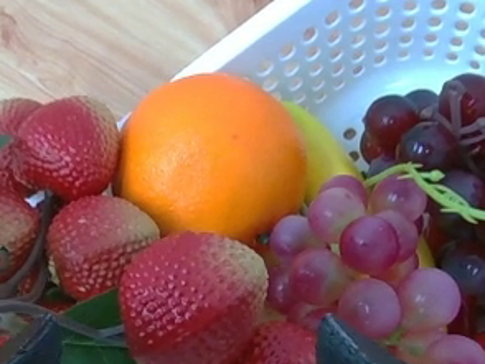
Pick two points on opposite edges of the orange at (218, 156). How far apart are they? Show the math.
Real span ≈ 6.6 cm
Opposite edges: (122, 145), (305, 166)
Apparent span = √((305 - 122)² + (166 - 145)²) = 184 px
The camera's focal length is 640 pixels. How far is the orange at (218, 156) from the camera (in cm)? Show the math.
Depth = focal length · real span / apparent span = 640 · 6.6 / 184 = 23.0 cm
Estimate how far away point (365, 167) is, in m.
0.316
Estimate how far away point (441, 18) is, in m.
0.281
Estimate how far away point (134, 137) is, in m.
0.228
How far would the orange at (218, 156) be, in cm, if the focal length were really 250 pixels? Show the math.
Depth = focal length · real span / apparent span = 250 · 6.6 / 184 = 9.0 cm
